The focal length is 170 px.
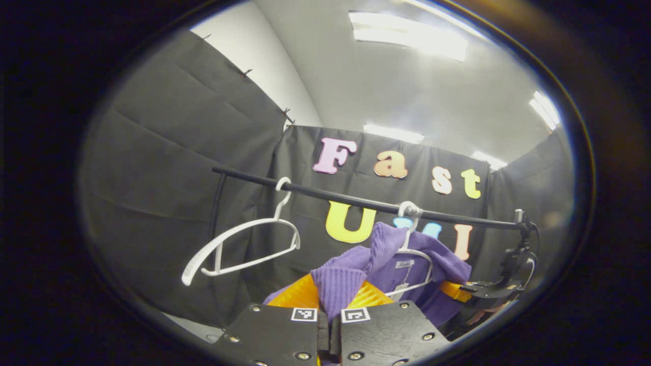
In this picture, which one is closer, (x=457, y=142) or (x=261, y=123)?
(x=261, y=123)

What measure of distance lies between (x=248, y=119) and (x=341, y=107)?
6.932 feet

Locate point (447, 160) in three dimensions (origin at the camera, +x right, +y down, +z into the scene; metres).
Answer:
(1.069, -0.246, 1.122)

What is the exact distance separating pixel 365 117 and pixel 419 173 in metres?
2.124

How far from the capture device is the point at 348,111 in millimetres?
2699

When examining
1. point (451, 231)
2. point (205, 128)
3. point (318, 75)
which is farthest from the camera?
point (318, 75)

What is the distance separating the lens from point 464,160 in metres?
1.112

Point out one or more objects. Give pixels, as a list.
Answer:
- bare white hanger (239, 249)

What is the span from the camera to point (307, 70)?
1811 mm

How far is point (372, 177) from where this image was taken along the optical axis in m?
1.104

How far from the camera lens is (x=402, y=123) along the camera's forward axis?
2567 millimetres

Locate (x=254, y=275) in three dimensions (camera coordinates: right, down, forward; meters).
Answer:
(-0.471, 0.683, 0.841)

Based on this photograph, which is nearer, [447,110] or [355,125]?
[447,110]

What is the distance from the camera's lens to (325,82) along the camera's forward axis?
6.682 ft

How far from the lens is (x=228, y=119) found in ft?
2.656

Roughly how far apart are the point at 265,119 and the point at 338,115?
211.5cm

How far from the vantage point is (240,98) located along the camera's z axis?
849mm

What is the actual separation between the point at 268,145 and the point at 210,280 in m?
1.198
